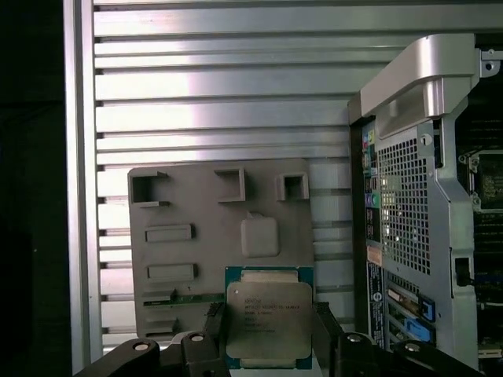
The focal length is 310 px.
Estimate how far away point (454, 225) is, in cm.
21.4
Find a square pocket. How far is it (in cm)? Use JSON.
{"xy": [293, 187], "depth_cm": 36.5}
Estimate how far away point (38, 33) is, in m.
1.190
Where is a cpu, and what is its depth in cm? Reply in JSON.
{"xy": [268, 322], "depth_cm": 15.3}
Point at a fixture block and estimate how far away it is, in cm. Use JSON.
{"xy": [221, 236], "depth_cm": 37.4}
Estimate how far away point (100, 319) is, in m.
0.377
